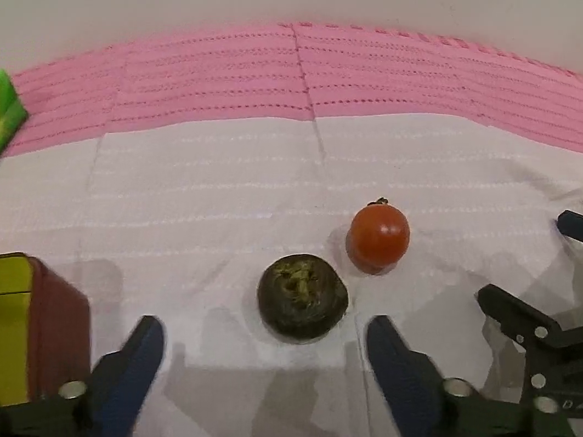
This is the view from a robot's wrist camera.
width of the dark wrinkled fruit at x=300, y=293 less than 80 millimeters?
Yes
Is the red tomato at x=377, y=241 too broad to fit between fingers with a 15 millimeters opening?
Yes
